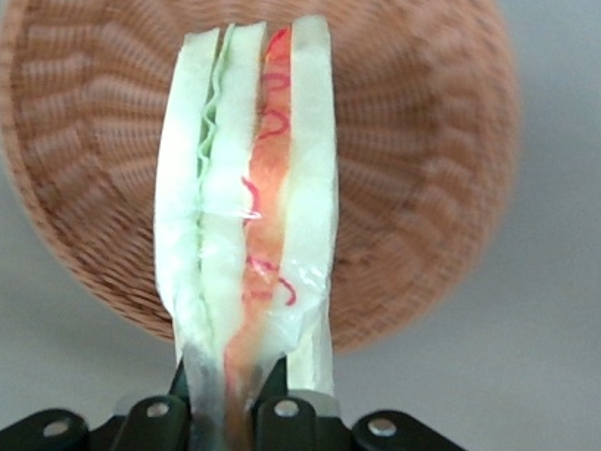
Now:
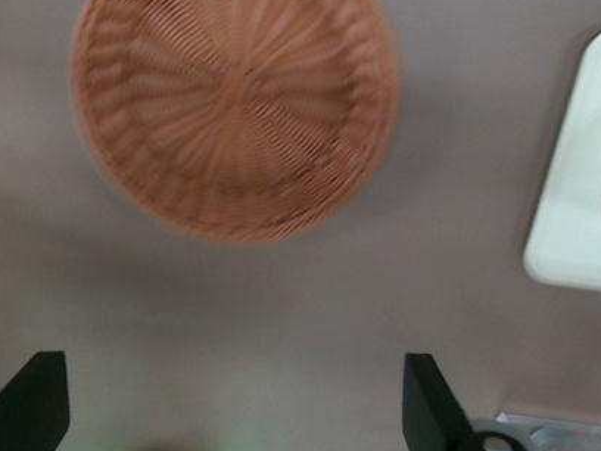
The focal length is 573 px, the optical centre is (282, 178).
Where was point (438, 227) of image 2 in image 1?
[511, 374]
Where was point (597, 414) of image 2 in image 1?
out of view
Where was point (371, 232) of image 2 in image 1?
[412, 360]
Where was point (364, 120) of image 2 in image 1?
[442, 215]
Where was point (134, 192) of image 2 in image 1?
[71, 253]
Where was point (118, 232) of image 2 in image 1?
[54, 285]
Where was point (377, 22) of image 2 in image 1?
[505, 71]
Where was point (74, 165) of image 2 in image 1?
[3, 185]
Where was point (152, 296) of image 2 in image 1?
[89, 377]
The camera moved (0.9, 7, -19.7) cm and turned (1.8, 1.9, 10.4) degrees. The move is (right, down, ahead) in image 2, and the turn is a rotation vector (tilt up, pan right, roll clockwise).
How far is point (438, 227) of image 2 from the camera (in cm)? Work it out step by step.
Same point in image 1: (511, 374)
Lens distortion: small
Corrected for the turn = (511, 374) rotated by (-1.8, -1.9, -10.4) degrees = (524, 348)
Disparity in y = 348 - 227 = 121 px
Pixels from centre = 348 - 178 = 170 px
Depth = (focal length * move down - pixels from centre * move ahead) / disparity = (573 * 7 - 170 * (-19.7)) / 121 = (4011 - (-3349)) / 121 = 7360 / 121 = 60.8 cm
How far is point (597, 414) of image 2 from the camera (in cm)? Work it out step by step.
Same point in image 1: out of view, so can't triangulate
Depth by eye ≈ 66.9 cm
